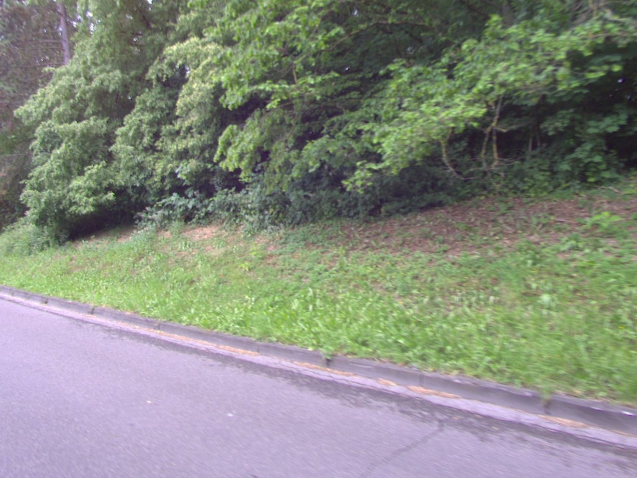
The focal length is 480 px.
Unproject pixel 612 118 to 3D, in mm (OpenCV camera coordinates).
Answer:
(4633, -1866, 7940)

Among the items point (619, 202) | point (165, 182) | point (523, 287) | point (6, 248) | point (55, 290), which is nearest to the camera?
point (523, 287)

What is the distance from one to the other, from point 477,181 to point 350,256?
308 centimetres

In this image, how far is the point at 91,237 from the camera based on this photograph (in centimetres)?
1587

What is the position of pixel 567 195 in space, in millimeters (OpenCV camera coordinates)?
(3956, -682, 8006)

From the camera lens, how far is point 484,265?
6.45 meters

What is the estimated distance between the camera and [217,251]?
33.4 ft

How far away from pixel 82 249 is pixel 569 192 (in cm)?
1324

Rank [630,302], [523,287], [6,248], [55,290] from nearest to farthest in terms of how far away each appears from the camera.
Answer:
[630,302] → [523,287] → [55,290] → [6,248]

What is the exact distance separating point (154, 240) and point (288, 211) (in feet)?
13.6

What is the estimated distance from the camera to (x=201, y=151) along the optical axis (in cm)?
1155

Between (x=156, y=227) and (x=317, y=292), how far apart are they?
745cm

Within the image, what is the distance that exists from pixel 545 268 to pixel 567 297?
821mm

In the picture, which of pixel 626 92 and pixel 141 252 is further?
pixel 141 252

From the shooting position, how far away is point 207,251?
10.3 m

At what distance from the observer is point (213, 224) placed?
12.3 m

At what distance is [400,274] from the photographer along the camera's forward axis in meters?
6.81

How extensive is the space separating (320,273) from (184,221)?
642 centimetres

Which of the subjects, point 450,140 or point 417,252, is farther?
point 417,252

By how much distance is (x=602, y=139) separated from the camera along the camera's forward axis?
309 inches

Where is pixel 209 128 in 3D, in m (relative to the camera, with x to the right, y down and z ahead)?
(-2.85, -2.78, 12.23)

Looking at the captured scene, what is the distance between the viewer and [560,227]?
7.02m
